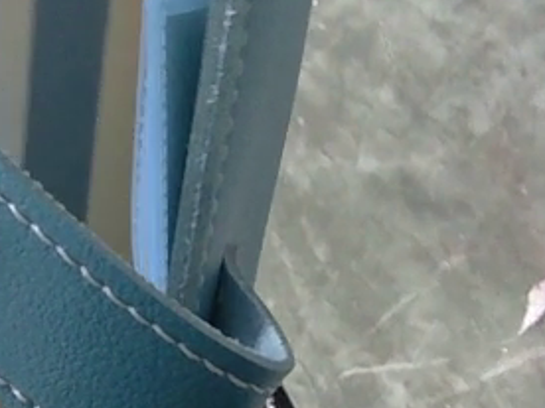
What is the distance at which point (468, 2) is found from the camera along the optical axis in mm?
270

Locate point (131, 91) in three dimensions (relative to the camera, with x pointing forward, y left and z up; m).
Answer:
(0.120, 0.020, 0.015)

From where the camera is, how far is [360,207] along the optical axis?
306mm

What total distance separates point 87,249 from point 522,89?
197 mm

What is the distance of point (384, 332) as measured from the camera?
29.3 cm

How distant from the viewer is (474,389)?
26.0 cm

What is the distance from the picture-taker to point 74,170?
0.122 metres

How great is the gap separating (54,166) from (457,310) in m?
0.175

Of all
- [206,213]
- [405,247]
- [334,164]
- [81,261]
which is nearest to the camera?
[81,261]

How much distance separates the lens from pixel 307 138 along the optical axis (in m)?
0.331

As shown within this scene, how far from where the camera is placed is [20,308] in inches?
3.23

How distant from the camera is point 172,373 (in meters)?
0.084

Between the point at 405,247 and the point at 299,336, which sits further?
the point at 299,336

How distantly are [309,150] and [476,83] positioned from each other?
0.082 meters

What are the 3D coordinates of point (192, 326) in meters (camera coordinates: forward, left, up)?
(0.083, 0.008, -0.012)

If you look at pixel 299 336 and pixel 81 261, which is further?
pixel 299 336

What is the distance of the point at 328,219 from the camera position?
12.56 inches

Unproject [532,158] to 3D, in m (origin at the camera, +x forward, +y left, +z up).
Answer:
(0.249, -0.073, 0.012)

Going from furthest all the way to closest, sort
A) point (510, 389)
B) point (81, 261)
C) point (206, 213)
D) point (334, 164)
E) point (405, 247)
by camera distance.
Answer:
point (334, 164) > point (405, 247) > point (510, 389) > point (206, 213) > point (81, 261)

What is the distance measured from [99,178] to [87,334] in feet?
0.148

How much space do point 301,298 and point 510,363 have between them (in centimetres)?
9.9

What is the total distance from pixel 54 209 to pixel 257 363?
0.084ft

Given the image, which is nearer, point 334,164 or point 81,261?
point 81,261
